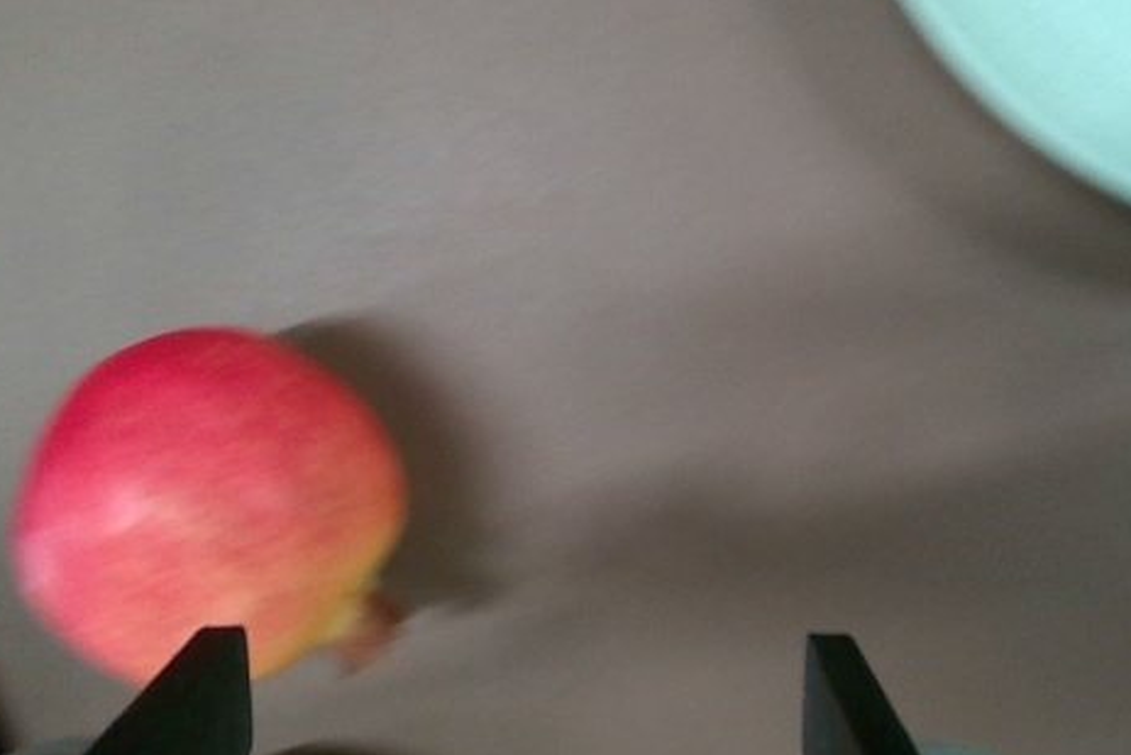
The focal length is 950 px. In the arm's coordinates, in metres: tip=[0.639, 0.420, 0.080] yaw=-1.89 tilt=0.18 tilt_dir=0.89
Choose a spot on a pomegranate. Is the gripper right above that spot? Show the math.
Pomegranate: at (211, 499)
Spot straight below the gripper: (608, 519)
Error right in the picture ≈ -0.072 m
Error up in the picture ≈ 0.021 m
Picture right, in the arm's axes = (cos(yaw), sin(yaw)) = (cos(-1.89), sin(-1.89)) = (-0.314, -0.949)
Picture up, in the arm's axes = (-sin(yaw), cos(yaw)) = (0.949, -0.314)
Move = error right × picture right + error up × picture up = -0.072 × (-0.314, -0.949) + 0.021 × (0.949, -0.314) = (0.043, 0.062) m
Target = tip + move = (0.639, 0.420) + (0.043, 0.062) = (0.682, 0.482) m
Length of the move = √(0.043² + 0.062²) = 0.075 m
Lined up (within 0.02 m)? 0.075 ≥ 0.02, so no
